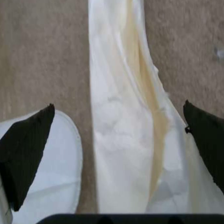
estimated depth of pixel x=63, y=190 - 16 cm
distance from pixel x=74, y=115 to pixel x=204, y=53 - 14 cm
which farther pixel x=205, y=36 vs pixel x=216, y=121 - pixel x=205, y=36
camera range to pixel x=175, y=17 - 15 cm
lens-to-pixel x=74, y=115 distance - 18 cm
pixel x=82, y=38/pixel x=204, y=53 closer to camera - pixel x=204, y=53
